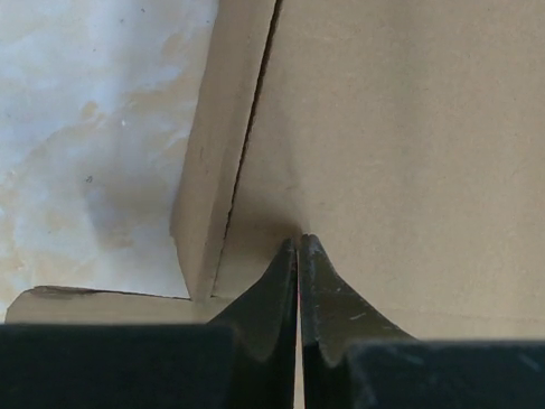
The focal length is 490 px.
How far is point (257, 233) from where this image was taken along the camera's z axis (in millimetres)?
147

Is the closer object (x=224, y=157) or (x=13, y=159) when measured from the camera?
(x=224, y=157)

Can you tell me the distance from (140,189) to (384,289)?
100mm

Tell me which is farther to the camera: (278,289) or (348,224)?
(348,224)

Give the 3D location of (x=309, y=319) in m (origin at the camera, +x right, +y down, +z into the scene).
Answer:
(0.007, 0.020, 0.086)

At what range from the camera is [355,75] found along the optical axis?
0.455ft

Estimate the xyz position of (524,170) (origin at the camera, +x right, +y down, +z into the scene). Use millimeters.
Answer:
(90, -12, 168)

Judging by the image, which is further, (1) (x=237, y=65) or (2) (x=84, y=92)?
(2) (x=84, y=92)

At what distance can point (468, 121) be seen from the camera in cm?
15.5

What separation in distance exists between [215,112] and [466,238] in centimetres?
9.8

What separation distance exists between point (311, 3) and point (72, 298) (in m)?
0.11

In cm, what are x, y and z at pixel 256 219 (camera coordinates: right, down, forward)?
(-0.4, 0.4, 14.5)

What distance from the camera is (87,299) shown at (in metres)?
0.14

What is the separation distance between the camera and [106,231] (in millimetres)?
194

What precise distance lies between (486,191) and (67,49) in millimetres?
154

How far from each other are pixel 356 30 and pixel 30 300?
119mm

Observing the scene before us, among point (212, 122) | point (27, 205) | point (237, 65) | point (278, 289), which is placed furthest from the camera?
point (27, 205)

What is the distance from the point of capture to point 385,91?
5.62 inches

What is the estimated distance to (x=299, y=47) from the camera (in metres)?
0.13

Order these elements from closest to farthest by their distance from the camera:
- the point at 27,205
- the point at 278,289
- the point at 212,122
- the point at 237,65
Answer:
the point at 278,289 < the point at 237,65 < the point at 212,122 < the point at 27,205

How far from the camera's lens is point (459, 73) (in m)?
0.15

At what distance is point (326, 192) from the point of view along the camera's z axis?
0.15 metres
